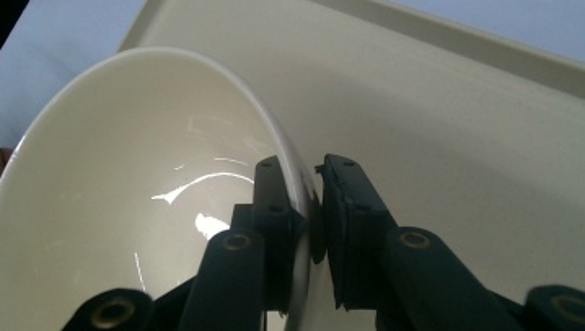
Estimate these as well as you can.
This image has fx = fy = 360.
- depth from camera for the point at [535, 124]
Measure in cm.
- Somewhere near 15.3 centimetres.
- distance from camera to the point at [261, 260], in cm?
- The camera is 6.3 centimetres from the point at [261, 260].
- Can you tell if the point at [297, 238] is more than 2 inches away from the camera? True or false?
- True
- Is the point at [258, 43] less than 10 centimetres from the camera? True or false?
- False
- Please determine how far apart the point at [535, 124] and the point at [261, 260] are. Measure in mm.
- Straight line: 144 millimetres.
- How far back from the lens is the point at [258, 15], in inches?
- Roughly 8.7 inches.
